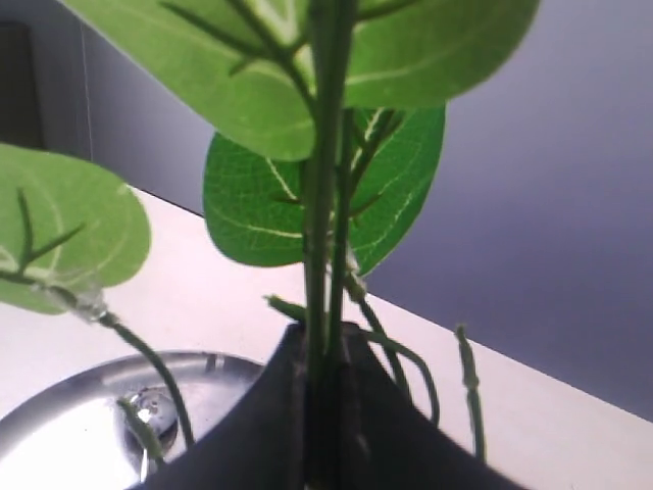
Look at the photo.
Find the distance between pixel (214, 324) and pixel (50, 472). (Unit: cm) 20.6 cm
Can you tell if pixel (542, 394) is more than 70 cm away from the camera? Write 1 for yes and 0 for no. 0
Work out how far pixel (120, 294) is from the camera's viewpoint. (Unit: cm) 55.6 cm
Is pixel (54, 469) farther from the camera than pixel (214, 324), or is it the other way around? pixel (214, 324)
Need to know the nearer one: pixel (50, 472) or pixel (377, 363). pixel (377, 363)
